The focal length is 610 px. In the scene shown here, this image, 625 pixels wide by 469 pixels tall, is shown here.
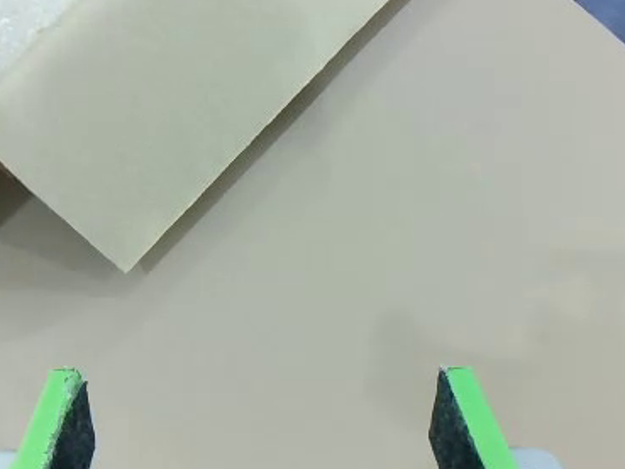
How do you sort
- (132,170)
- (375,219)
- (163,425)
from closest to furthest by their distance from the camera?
1. (132,170)
2. (163,425)
3. (375,219)

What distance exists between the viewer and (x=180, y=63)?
314 mm

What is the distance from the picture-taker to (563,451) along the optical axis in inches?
13.84

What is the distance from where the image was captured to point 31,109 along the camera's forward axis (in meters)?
0.282

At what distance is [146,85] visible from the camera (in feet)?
1.012

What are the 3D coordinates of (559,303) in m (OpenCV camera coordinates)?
(0.160, 0.045, 0.372)

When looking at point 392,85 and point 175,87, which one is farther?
point 392,85

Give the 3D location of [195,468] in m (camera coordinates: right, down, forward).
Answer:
(-0.068, 0.138, 0.338)

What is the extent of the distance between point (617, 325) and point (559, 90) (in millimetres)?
169

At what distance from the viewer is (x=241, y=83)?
331 millimetres

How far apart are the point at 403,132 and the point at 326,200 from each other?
6.9 cm

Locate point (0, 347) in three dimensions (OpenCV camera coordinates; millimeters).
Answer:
(-194, 71, 344)

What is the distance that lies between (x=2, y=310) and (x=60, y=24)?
0.181 meters

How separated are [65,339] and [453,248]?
0.806 feet

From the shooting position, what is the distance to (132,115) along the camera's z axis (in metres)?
0.308

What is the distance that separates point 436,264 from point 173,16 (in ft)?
0.697

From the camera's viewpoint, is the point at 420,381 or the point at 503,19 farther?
the point at 503,19

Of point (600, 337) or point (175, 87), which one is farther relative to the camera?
point (600, 337)

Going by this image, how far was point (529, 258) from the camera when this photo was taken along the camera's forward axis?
37.7cm

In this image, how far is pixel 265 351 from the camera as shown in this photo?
355 mm

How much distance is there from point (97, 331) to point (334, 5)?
0.792 ft

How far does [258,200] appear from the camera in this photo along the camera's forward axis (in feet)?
1.223

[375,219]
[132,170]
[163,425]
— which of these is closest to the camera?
[132,170]
